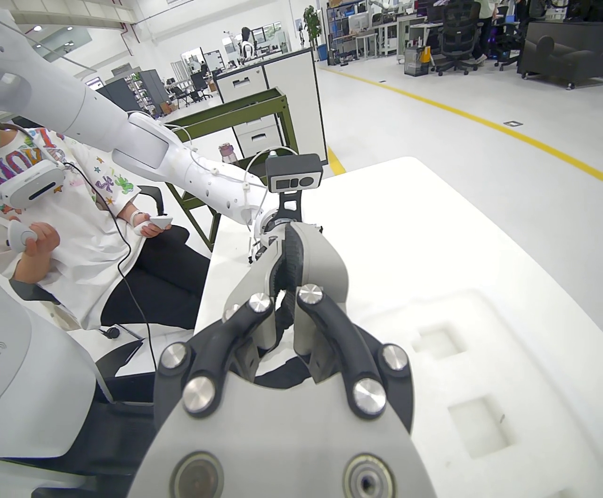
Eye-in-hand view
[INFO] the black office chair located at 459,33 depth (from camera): 2906 millimeters
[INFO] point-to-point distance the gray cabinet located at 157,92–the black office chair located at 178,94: 626 millimeters
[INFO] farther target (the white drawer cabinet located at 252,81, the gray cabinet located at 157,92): the gray cabinet
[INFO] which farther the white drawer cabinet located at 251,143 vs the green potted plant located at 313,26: the green potted plant
